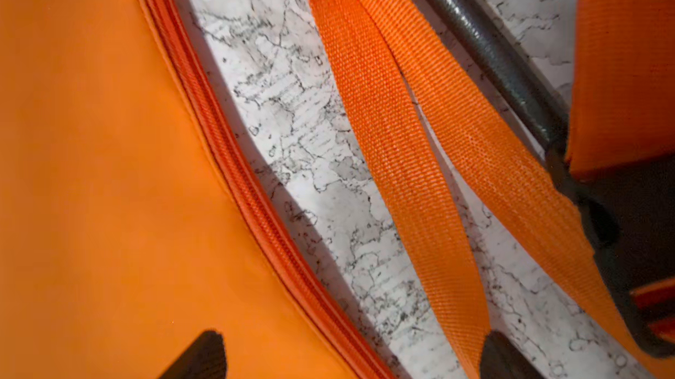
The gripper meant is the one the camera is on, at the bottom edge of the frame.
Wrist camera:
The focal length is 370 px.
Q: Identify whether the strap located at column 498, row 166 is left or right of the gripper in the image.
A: right
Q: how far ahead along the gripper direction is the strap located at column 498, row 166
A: 61 millimeters
